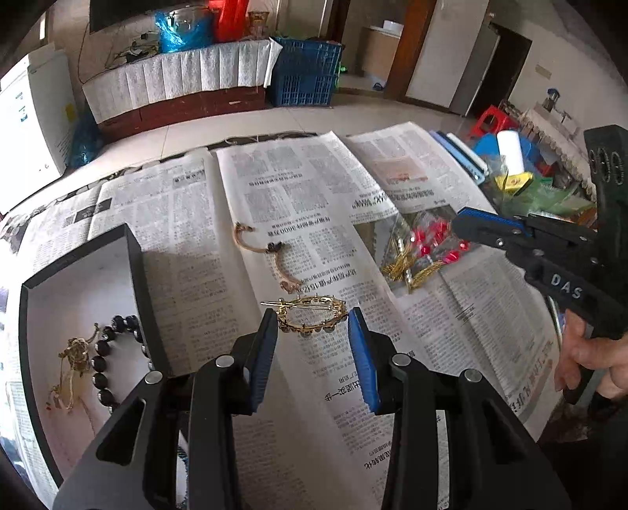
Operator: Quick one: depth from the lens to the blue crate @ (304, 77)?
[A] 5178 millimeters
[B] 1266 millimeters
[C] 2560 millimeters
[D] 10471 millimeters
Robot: [B]
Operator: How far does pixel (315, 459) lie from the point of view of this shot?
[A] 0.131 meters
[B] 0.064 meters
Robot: [A]
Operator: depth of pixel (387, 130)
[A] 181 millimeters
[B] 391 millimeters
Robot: [B]
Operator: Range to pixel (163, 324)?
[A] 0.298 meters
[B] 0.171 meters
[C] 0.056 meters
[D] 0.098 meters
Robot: [B]
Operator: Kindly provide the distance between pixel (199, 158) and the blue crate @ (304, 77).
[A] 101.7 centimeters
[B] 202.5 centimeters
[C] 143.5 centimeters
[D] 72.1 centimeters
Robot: [C]
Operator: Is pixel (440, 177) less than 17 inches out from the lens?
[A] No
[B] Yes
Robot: [B]
